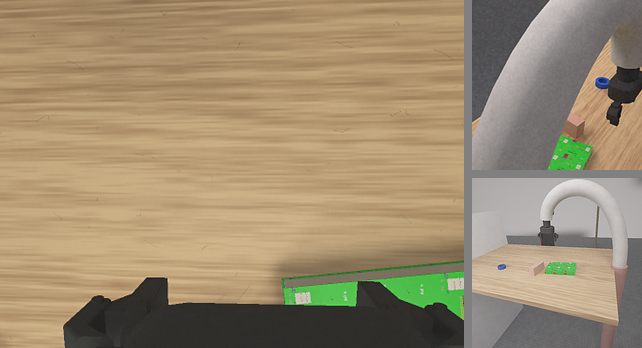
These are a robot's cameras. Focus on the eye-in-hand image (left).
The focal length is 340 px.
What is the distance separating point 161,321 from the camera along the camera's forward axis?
0.087 m

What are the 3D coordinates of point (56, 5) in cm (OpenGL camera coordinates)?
(-15.4, 14.8, -30.3)

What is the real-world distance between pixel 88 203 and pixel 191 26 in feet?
0.599

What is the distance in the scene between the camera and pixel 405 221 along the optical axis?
0.295 m

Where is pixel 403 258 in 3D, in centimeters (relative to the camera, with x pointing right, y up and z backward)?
(14.9, -7.4, -29.7)

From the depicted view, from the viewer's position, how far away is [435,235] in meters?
0.294

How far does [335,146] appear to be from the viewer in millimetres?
294

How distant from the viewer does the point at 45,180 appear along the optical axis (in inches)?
12.39

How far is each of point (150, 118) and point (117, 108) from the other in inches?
1.25

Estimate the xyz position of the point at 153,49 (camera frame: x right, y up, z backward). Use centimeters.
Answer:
(-6.8, 10.8, -30.0)

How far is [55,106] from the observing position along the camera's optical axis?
0.309 meters

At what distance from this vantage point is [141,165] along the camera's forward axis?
1.009ft

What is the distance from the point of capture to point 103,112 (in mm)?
307

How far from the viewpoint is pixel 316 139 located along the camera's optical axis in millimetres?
295
